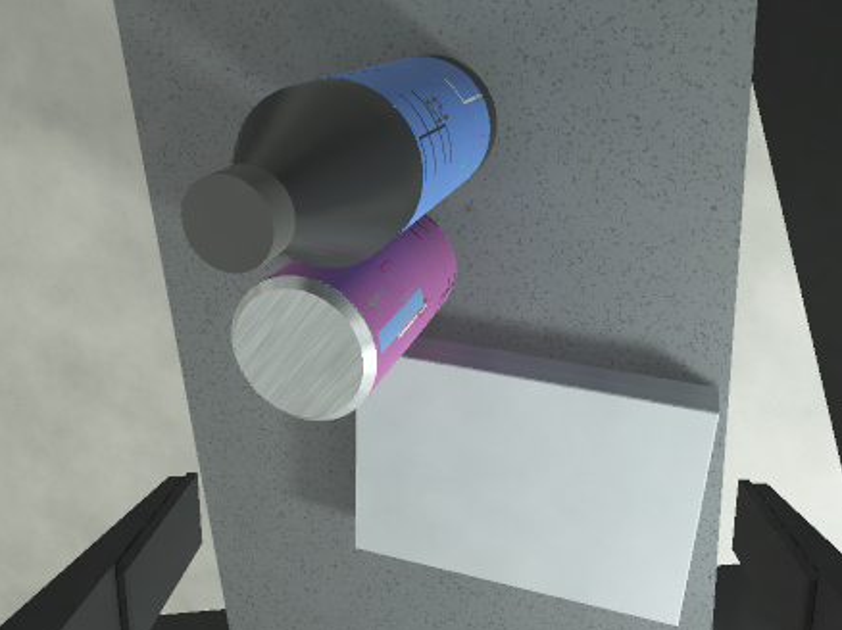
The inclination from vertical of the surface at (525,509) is 90 deg.
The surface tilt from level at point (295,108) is 62 deg.
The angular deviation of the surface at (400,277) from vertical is 0 deg.
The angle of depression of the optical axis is 60 deg.
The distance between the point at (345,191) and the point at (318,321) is 79 millimetres.
